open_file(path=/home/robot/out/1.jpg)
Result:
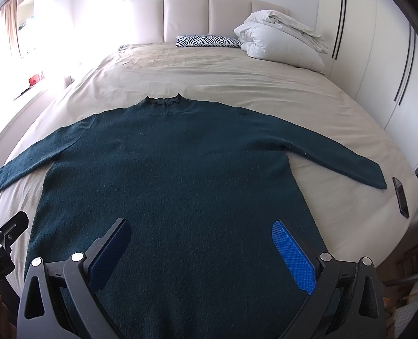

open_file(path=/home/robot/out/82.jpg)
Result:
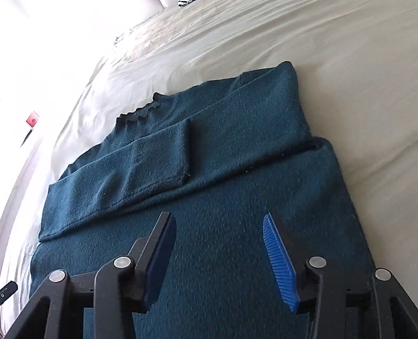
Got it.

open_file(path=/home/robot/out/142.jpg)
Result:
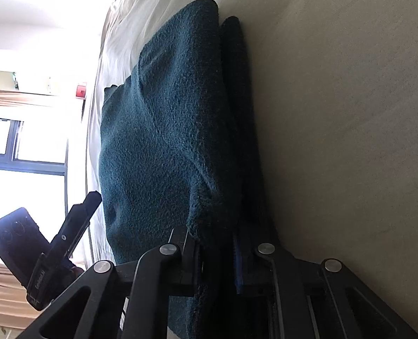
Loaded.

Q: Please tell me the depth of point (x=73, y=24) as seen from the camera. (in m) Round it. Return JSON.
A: {"answer_m": 1.44}
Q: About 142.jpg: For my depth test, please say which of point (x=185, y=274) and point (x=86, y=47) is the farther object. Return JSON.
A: {"answer": "point (x=86, y=47)"}
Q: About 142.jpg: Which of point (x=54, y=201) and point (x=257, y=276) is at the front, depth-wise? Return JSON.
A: {"answer": "point (x=257, y=276)"}
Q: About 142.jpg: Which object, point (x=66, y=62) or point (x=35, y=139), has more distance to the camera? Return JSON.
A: {"answer": "point (x=35, y=139)"}
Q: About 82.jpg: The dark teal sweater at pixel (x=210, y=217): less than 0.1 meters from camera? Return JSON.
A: {"answer": false}
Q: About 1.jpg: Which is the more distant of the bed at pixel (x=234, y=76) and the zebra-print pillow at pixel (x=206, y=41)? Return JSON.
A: {"answer": "zebra-print pillow"}
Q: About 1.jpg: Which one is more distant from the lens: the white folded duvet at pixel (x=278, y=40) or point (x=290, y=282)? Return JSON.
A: {"answer": "white folded duvet at pixel (x=278, y=40)"}
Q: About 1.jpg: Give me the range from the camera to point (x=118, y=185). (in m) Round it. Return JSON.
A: {"answer_m": 0.24}
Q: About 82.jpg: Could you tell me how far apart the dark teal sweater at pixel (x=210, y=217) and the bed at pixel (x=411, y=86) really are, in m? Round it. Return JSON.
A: {"answer_m": 0.24}
